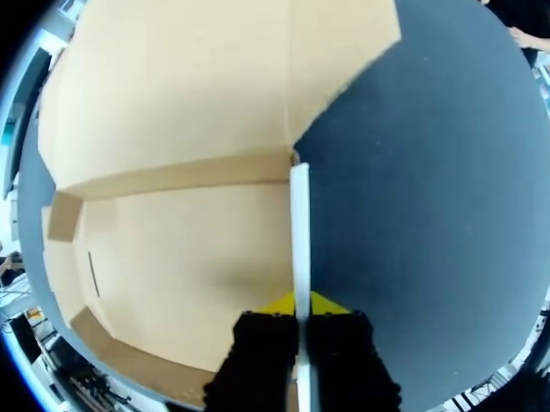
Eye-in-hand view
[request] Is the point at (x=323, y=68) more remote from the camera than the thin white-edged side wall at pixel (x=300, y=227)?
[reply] yes
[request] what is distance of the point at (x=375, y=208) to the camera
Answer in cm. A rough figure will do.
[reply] The depth is 10 centimetres.
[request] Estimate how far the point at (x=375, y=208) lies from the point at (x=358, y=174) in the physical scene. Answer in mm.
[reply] About 21 millimetres.
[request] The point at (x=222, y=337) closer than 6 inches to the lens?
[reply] yes
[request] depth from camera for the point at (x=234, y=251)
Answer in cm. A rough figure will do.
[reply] Close to 11 centimetres.
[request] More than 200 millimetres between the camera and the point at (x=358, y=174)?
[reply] no
